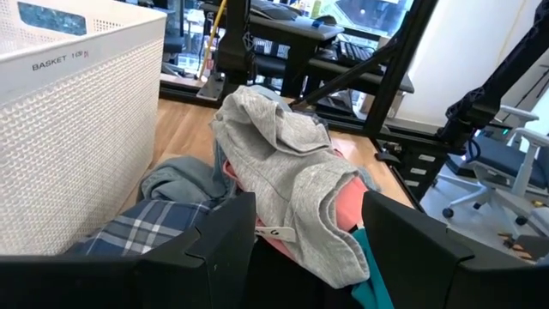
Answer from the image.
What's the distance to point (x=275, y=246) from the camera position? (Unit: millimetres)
approximately 239 mm
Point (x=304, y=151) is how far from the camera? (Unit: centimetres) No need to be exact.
approximately 27 cm
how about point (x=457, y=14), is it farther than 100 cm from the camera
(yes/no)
yes
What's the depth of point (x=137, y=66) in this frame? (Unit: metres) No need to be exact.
approximately 0.31 m
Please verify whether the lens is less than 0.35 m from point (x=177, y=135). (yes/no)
no
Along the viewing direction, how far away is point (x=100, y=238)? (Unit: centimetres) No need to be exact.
approximately 23 cm
